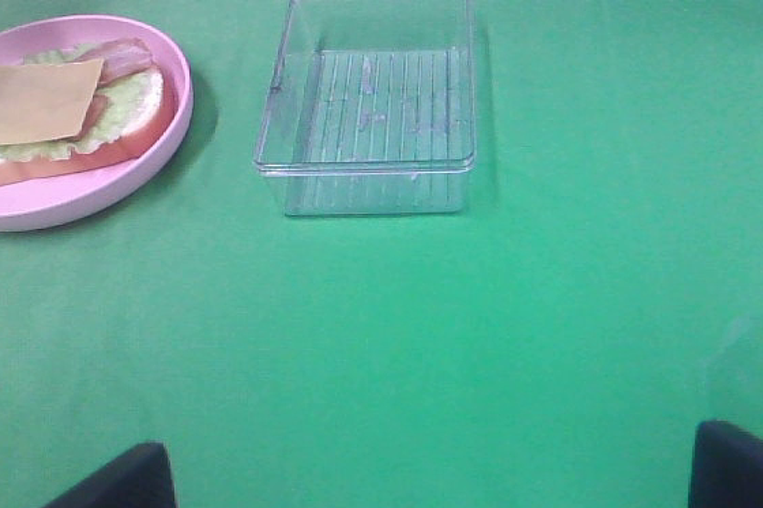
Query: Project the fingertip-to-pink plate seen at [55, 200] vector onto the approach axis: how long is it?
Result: 349 millimetres.
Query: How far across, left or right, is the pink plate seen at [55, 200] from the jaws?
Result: Left by 234 millimetres.
